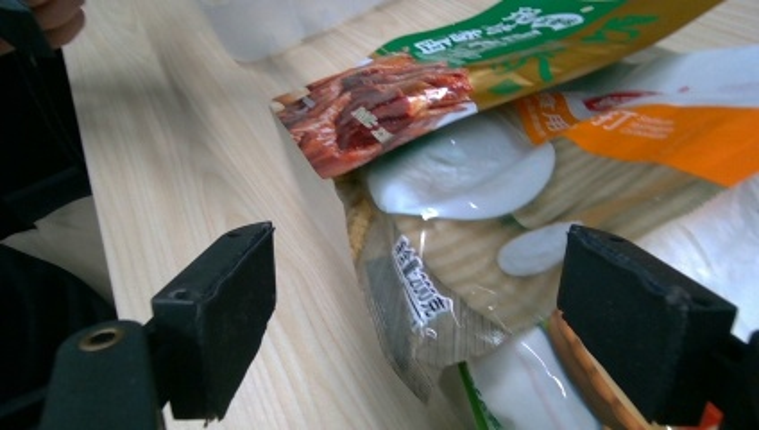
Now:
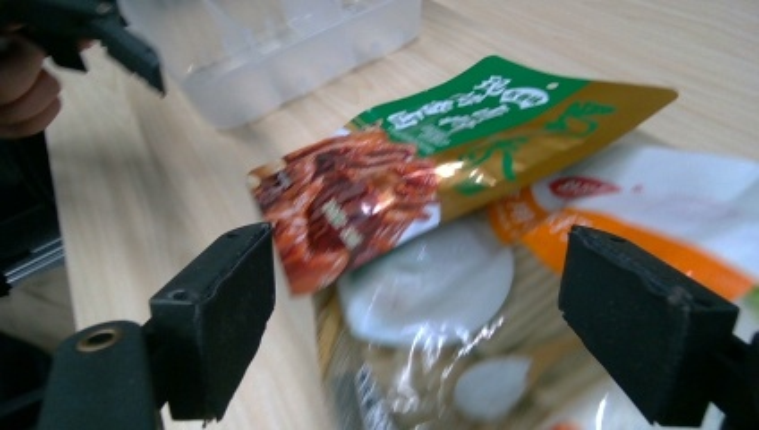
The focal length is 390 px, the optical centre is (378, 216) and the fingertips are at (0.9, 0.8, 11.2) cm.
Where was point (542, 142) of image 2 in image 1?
[581, 50]
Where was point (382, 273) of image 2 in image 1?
[417, 161]
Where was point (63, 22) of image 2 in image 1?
out of view
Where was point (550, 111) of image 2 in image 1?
[586, 28]
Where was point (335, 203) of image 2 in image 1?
[364, 109]
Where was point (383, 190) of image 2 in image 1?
[415, 95]
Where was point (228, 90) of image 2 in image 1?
[252, 22]
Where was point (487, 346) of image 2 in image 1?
[531, 219]
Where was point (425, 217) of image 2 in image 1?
[461, 109]
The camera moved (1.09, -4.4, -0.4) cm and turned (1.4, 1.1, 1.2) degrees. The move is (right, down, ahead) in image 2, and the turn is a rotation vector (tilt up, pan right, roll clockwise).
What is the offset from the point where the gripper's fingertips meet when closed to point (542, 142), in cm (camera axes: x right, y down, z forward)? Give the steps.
Same point in image 1: (581, 50)
Lens distortion: small
With the camera's turn undone = (581, 50) rotated by (-1.4, -1.1, -1.2) degrees = (566, 59)
Shift in y = 59 - 142 = -83 px
Pixels from centre = 59 - 216 = -157 px
Depth = (focal length * move down - pixels from centre * move ahead) / shift = (390 * (-4.4) - (-157) * (-0.4)) / (-83) = (-1716 - 62.8) / (-83) = -1778.8 / (-83) = 21.4 cm
Right of the camera = (x - centre x) * depth / focal length = (542 - 378) * 21.4 / 390 = 9.0 cm
Down from the camera = (y - centre y) * depth / focal length = (142 - 216) * 21.4 / 390 = -4.1 cm
Offset = (right, down, depth) - fingertips = (9.0, -4.1, 21.4) - (0.9, 0.8, 11.2) = (8.1, -4.9, 10.2) cm
Would the fingertips close on that exact spot? no
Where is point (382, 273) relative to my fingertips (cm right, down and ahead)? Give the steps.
Same point in image 1: (417, 161)
Lens distortion: small
With the camera's turn undone = (417, 161) rotated by (-1.4, -1.1, -1.2) degrees = (408, 170)
Shift in y = 170 - 273 = -103 px
Pixels from centre = 170 - 216 = -46 px
Depth = (focal length * move down - pixels from centre * move ahead) / shift = (390 * (-4.4) - (-46) * (-0.4)) / (-103) = (-1716 - 18.4) / (-103) = -1734.4 / (-103) = 16.8 cm
Right of the camera = (x - centre x) * depth / focal length = (382 - 378) * 16.8 / 390 = 0.2 cm
Down from the camera = (y - centre y) * depth / focal length = (273 - 216) * 16.8 / 390 = 2.5 cm
Offset = (right, down, depth) - fingertips = (0.2, 2.5, 16.8) - (0.9, 0.8, 11.2) = (-0.7, 1.7, 5.6) cm
Would the fingertips close on that exact spot? no
